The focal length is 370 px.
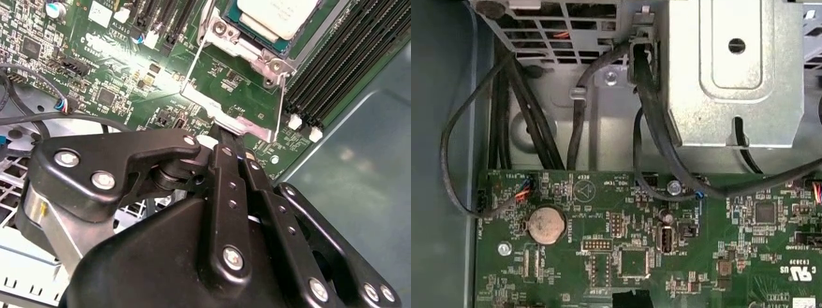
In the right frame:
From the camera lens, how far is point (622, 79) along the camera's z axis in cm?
22.4

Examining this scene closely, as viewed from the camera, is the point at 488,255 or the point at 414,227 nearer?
the point at 414,227

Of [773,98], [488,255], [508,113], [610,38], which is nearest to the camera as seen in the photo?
[773,98]

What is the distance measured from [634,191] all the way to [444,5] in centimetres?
13.3

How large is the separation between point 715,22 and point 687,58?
0.054 ft

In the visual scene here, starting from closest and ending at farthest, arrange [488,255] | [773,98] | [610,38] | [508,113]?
[773,98] < [610,38] < [488,255] < [508,113]

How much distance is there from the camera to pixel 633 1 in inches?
5.36

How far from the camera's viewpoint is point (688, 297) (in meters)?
0.207

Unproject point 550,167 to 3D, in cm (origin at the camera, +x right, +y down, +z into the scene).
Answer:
(-3.9, 0.8, 21.8)

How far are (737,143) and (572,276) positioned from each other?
4.89 inches

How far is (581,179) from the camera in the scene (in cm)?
20.9

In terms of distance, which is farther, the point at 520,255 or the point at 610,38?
the point at 520,255

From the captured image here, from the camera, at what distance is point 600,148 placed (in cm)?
22.4

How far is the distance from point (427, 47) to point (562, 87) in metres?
0.089

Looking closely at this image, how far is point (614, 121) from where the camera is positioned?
0.225 metres

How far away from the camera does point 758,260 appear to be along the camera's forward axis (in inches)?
8.23

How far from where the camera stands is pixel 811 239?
20.3 centimetres

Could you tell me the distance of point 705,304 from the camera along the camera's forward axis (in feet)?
0.679

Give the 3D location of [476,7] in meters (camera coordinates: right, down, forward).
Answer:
(-0.053, -0.056, 0.139)

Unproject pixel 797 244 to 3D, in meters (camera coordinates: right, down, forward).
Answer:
(0.102, 0.051, 0.210)

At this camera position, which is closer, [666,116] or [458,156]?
[666,116]

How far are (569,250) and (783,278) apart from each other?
121mm

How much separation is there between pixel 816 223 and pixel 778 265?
0.032 metres
